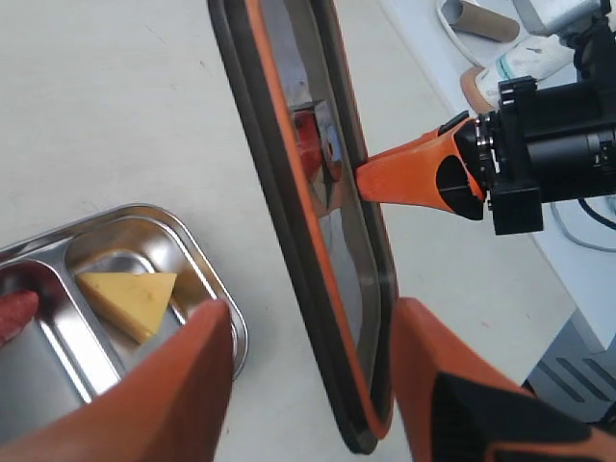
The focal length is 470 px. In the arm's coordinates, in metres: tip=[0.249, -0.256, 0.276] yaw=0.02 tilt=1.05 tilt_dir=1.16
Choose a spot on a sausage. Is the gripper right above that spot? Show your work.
Sausage: pixel (17, 305)
Going straight down, the gripper lands at: (53, 438)
Gap right in the image ~ -0.047 m
Gap up in the image ~ 0.074 m
Image right, in the arm's axes = (cos(yaw), sin(yaw)) = (cos(0.02), sin(0.02)) = (1.000, 0.020)
Image up, in the arm's axes = (-sin(yaw), cos(yaw)) = (-0.020, 1.000)
Move = gap right * image right + gap up * image up = -0.047 * (1.000, 0.020) + 0.074 * (-0.020, 1.000) = (-0.048, 0.073) m
Goal = tip + move = (0.249, -0.256) + (-0.048, 0.073) = (0.201, -0.183) m
Length of the move = sqrt((-0.048)**2 + 0.073**2) = 0.087 m
Lined up (within 0.02 m)? 0.087 >= 0.02, so no
